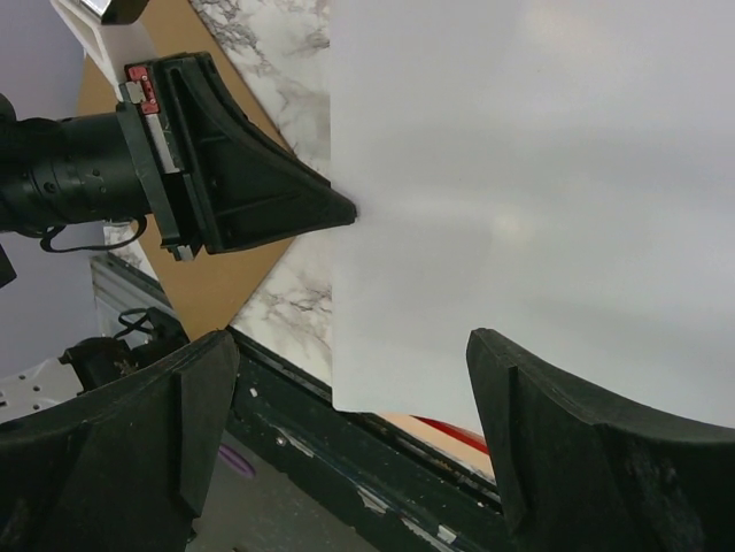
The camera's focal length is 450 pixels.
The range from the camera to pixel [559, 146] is 10 inches.
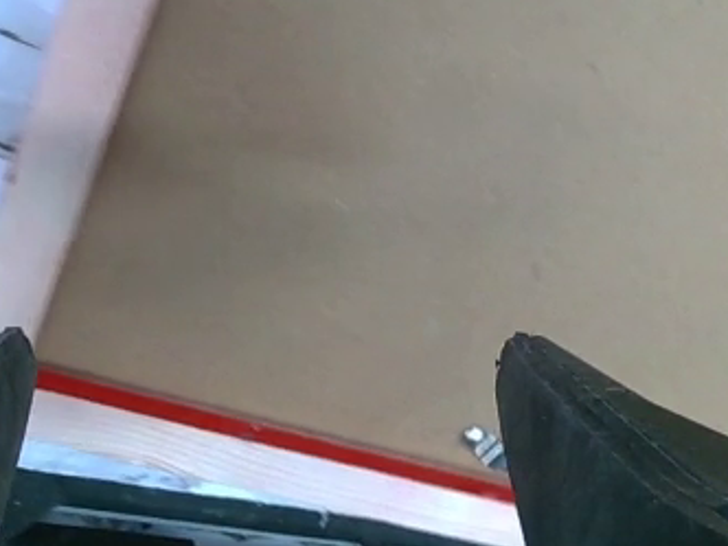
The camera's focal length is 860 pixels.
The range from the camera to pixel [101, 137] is 7 inches.
